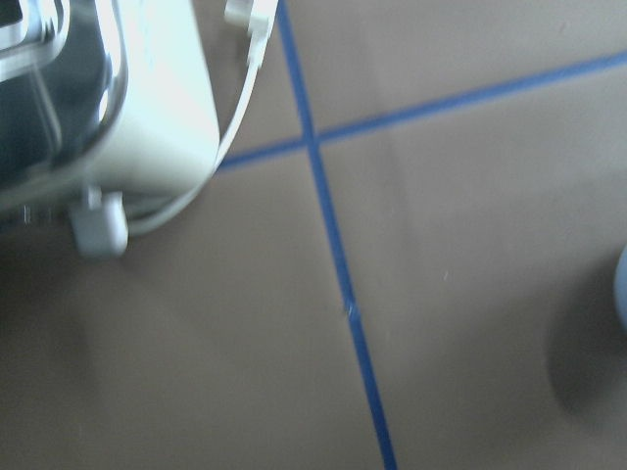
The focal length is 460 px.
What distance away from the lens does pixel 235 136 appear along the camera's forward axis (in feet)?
1.162

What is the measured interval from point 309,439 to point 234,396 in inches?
2.66

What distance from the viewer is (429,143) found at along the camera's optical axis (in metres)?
0.349

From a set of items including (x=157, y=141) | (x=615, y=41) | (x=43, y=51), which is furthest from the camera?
(x=615, y=41)

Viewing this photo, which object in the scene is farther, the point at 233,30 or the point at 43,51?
the point at 233,30

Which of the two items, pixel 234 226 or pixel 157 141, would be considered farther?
pixel 234 226

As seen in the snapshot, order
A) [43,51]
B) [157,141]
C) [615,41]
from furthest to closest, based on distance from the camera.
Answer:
1. [615,41]
2. [157,141]
3. [43,51]

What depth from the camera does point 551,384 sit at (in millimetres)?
349

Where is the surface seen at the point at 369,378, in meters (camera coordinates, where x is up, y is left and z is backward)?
(-0.110, -0.043, -0.355)

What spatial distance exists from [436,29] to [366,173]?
0.395ft

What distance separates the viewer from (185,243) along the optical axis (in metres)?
0.357

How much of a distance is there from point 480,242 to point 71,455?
367mm

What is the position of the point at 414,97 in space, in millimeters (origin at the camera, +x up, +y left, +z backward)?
(107, -77, -348)

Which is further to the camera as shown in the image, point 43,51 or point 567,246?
point 567,246

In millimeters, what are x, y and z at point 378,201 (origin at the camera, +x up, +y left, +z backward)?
(28, -50, -352)

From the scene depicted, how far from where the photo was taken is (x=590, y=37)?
341 millimetres

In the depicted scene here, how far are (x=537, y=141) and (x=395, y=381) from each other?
0.213 m

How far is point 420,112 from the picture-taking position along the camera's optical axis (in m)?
0.348

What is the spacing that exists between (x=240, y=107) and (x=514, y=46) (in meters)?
0.212

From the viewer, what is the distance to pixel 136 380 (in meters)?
0.362

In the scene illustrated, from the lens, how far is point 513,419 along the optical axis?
1.151 feet

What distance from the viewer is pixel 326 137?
1.153 feet

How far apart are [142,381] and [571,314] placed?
1.108ft
